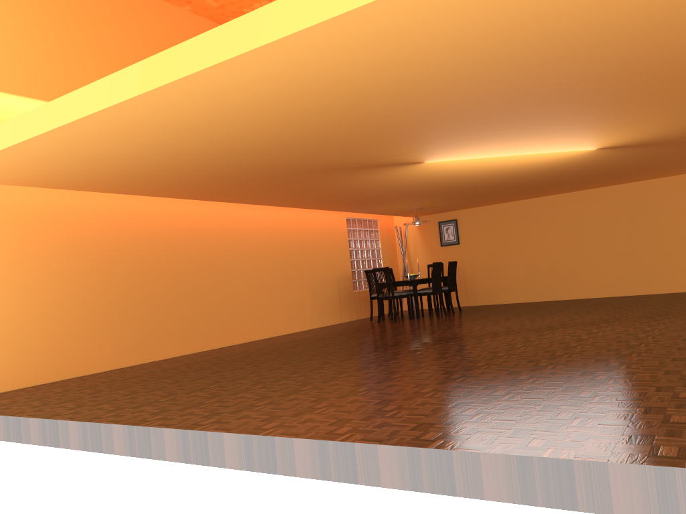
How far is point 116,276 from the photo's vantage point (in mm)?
6130

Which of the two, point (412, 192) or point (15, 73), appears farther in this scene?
point (412, 192)

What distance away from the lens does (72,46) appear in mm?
5983

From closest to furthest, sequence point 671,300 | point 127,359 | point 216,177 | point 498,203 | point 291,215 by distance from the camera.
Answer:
point 216,177 → point 127,359 → point 671,300 → point 291,215 → point 498,203

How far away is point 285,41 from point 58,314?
411 cm

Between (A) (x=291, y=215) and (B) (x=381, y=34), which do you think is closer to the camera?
(B) (x=381, y=34)

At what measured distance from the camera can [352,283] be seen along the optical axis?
9848 millimetres

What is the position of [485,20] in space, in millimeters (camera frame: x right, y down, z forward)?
(618, -1028, 2579)

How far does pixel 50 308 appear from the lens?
5506mm

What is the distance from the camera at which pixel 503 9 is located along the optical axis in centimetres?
248

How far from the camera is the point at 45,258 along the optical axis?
552 cm

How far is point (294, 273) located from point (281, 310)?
2.03 ft

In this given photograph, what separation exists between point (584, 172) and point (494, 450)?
6164mm

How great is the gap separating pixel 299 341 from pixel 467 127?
3504 mm

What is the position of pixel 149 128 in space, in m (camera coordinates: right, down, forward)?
(-1.20, -0.80, 3.68)

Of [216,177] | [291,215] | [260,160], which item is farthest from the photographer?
[291,215]

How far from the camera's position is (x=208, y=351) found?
697 centimetres

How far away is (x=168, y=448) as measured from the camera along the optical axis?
9.83 ft

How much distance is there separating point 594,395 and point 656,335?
2.15 metres

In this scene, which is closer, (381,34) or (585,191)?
(381,34)

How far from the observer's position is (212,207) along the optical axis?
24.2 feet

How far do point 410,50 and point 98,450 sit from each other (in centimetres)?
271

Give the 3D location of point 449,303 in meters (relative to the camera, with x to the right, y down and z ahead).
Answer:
(1.72, 0.75, 9.60)
